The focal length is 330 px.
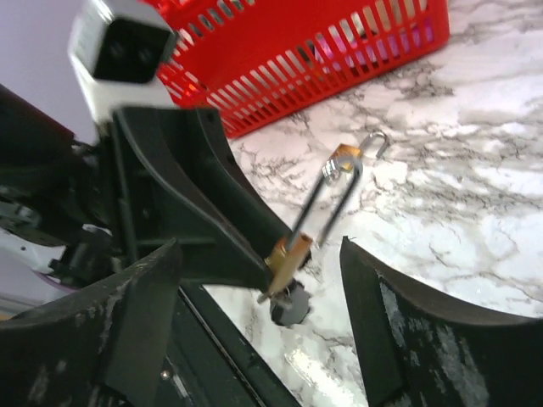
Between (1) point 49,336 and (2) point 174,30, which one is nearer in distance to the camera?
(1) point 49,336

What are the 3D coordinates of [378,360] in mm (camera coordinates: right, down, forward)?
(31, 45, 96)

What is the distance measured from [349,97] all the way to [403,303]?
0.460m

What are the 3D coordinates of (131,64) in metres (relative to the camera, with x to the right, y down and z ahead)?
(-0.085, -0.083, 0.196)

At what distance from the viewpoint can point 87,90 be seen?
0.618 feet

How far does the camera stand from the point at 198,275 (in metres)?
0.180

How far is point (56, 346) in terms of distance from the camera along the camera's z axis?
0.064 metres

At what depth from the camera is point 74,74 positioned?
25.33 inches

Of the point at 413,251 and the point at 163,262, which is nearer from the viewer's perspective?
the point at 163,262

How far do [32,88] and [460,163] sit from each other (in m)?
0.722

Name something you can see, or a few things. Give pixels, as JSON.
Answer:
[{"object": "key", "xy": [290, 311]}]

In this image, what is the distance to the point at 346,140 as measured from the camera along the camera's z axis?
45.5cm

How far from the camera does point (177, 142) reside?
0.206m

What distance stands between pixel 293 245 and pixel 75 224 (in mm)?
215

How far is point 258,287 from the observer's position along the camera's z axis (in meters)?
0.163

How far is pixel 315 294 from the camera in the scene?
1.210 ft

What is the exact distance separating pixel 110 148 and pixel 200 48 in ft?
0.996

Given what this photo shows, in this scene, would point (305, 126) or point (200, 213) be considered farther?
point (305, 126)
